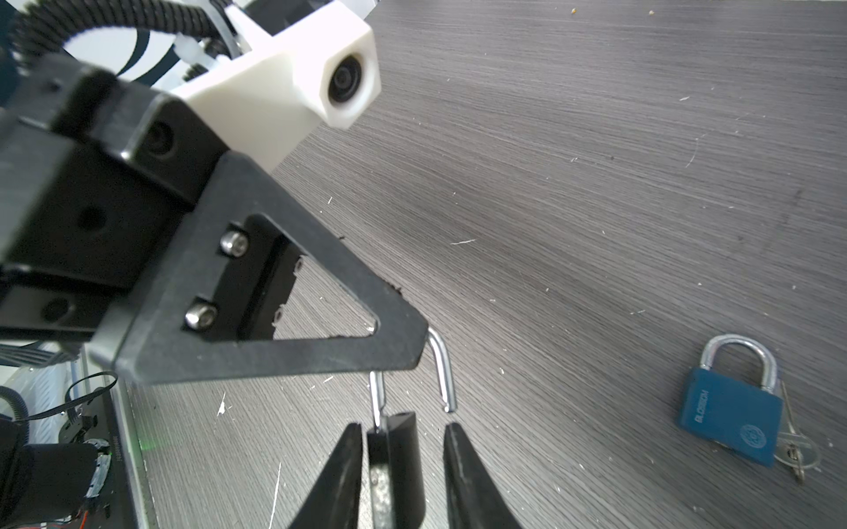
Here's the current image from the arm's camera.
**In this picture, the blue padlock seen at <728, 415> is left of the gripper or right?**
right

**how far left-right is the black padlock seen at <394, 457> relative to the hand
Use centimetres. Digits only. Positive means left.**
0.2

**How far is the blue padlock seen at <728, 415> beyond where the jaws currently end, along the gripper axis? Use centimetres. Digits only.**
4.6

**Need depth of the black padlock seen at <394, 457> from the camera. Use centimetres. Digits only.**
8.2

